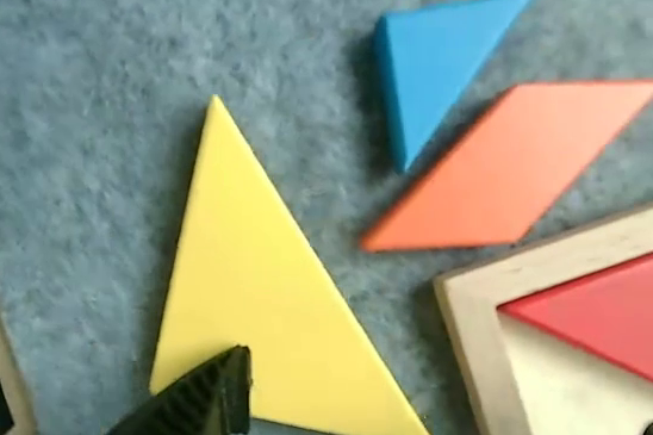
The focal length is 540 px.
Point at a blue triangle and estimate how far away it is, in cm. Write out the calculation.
Location: (433, 57)
Endpoints: (379, 19), (469, 83)
Size in pixels = √((469 - 379)² + (83 - 19)²) = 110 px
Actual size ≈ 2.3 cm
Distance from the camera = focal length · actual size / size in pixels = 540 · 2.3 / 110 = 11.3 cm
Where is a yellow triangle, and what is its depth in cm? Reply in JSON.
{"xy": [259, 327], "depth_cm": 12.2}
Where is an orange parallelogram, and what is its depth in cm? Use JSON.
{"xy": [509, 166], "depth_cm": 11.5}
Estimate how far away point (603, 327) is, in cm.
11.9
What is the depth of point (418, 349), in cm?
12.7
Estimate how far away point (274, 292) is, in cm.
12.1
